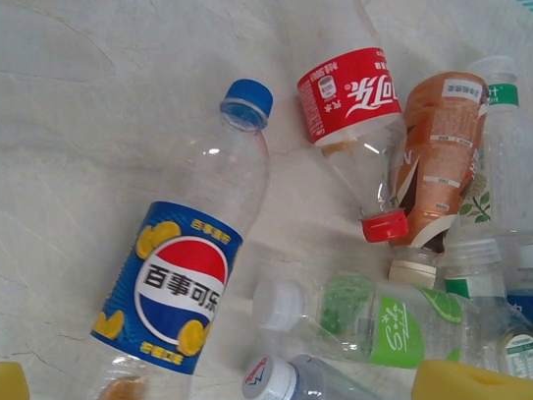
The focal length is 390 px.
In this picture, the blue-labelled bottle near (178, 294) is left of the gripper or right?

left

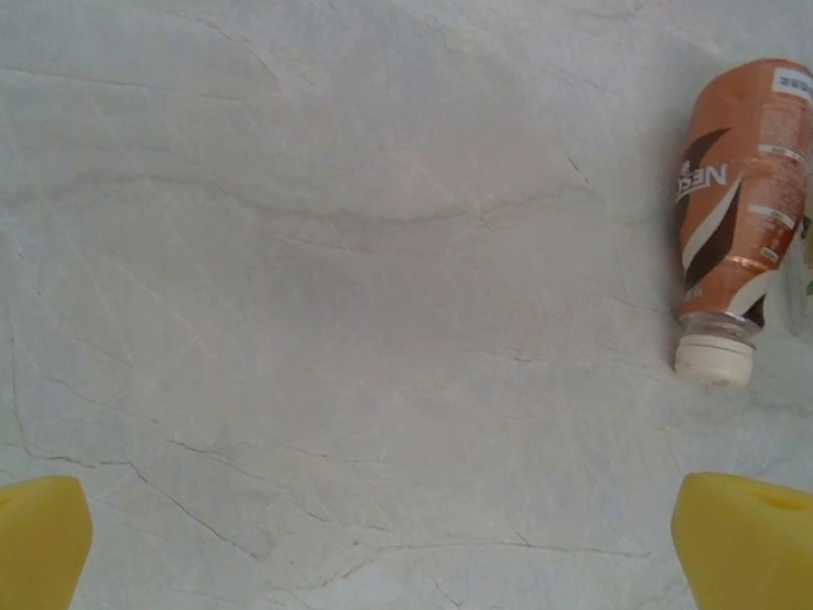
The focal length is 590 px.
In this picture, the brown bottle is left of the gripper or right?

right

